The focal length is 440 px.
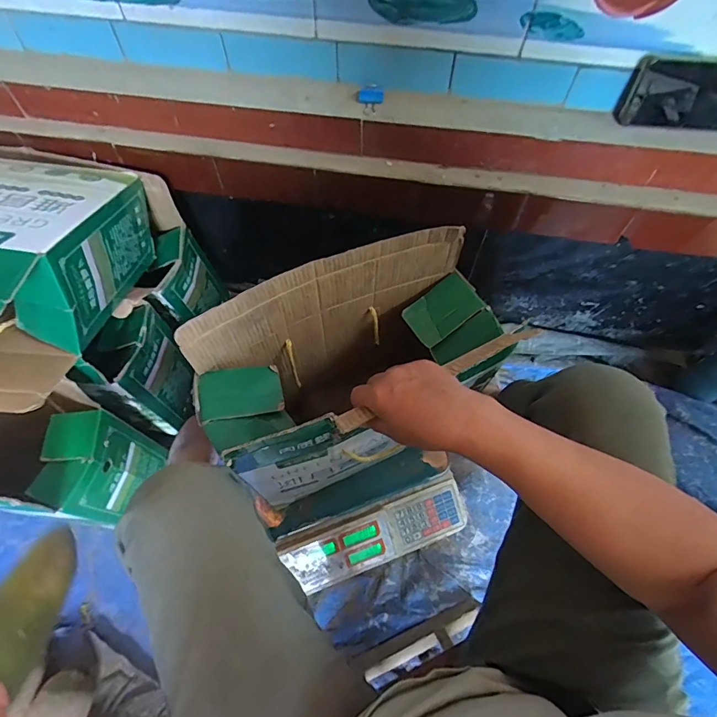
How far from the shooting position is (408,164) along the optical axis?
601 mm

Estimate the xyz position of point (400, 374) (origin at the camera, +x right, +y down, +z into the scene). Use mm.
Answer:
(38, 15, 397)

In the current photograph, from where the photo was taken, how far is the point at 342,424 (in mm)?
408

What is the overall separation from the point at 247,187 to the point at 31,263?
13.98 inches

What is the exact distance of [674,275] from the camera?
721 millimetres

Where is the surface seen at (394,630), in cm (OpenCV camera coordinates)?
(5.6, 42.6, 69.3)

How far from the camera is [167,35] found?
55.6cm

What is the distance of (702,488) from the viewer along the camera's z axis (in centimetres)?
79.6

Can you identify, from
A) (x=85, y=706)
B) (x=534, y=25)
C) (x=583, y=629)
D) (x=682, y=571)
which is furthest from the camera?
(x=85, y=706)

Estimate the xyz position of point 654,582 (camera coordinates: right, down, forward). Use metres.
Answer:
(0.209, 0.158, 0.311)

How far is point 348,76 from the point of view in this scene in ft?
1.84

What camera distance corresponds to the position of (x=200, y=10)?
51.8 cm

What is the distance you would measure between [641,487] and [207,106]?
0.65m

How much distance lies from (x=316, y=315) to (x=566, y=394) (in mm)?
297

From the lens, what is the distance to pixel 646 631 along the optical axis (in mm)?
354

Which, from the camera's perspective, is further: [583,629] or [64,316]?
[64,316]

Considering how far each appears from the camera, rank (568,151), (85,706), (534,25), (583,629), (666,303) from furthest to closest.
(666,303)
(85,706)
(568,151)
(534,25)
(583,629)

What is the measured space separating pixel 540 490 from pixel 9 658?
0.42 metres

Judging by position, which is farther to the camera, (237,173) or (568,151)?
(237,173)

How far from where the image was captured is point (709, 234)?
0.63 metres

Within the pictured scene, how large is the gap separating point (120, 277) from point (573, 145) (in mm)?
610

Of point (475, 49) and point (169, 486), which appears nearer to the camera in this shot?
point (169, 486)

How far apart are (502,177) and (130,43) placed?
0.51 metres
